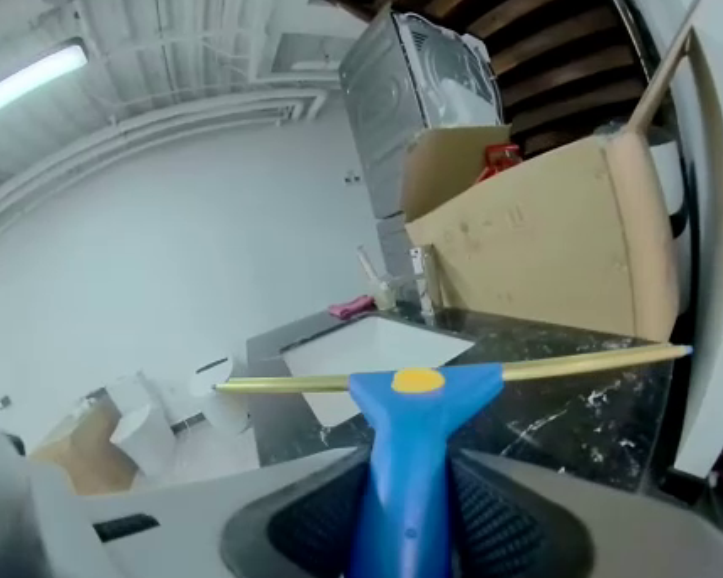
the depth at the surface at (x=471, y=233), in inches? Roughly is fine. 18 in.
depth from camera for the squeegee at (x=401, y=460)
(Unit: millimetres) 83 mm.
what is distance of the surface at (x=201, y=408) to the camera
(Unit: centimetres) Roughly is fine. 171 cm.
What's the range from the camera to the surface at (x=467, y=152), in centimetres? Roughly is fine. 67 cm.
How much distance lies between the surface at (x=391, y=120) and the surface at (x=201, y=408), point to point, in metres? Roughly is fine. 2.22 m.
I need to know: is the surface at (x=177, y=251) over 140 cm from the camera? Yes.
